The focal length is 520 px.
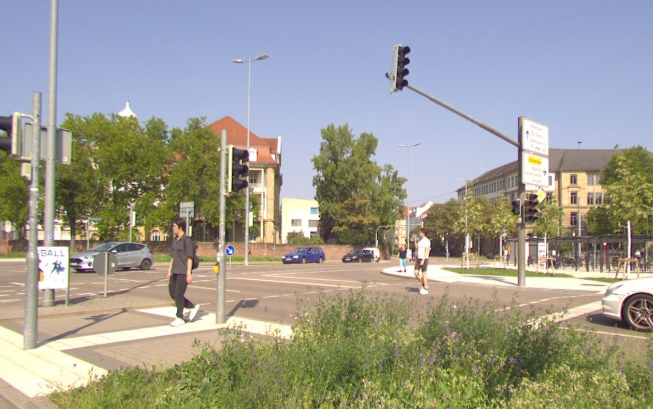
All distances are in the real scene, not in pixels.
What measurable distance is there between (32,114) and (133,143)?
6478cm

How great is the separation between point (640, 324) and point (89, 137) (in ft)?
237

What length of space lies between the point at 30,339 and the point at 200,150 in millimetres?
63300

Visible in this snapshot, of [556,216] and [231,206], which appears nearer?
[556,216]

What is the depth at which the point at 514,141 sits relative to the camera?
727 inches

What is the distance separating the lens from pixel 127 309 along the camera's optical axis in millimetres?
11426

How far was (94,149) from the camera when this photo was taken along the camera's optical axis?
78.1 metres

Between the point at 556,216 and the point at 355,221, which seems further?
the point at 355,221

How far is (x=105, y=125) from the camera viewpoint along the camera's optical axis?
68.7 metres

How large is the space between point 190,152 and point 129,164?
10.5 metres

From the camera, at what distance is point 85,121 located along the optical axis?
7192 centimetres

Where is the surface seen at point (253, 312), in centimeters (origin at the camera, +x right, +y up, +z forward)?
(-158, -229, 1139)

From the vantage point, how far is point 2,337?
840 centimetres

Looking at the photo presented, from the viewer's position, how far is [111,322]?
32.1 feet

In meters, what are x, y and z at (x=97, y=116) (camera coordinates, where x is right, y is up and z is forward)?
(-31.47, 11.68, 75.07)

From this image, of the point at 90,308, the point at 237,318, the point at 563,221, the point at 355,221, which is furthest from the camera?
the point at 355,221

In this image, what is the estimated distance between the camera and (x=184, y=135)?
240ft

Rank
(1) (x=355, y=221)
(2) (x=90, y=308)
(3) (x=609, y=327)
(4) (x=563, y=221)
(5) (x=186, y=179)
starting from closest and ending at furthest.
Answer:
(3) (x=609, y=327)
(2) (x=90, y=308)
(4) (x=563, y=221)
(5) (x=186, y=179)
(1) (x=355, y=221)

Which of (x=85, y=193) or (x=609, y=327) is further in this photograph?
(x=85, y=193)

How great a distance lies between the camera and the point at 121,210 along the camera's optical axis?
7169cm

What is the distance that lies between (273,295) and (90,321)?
561 cm

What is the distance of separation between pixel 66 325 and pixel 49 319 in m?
1.03

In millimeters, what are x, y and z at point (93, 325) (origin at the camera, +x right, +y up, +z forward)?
(-4177, -2120, 9572)
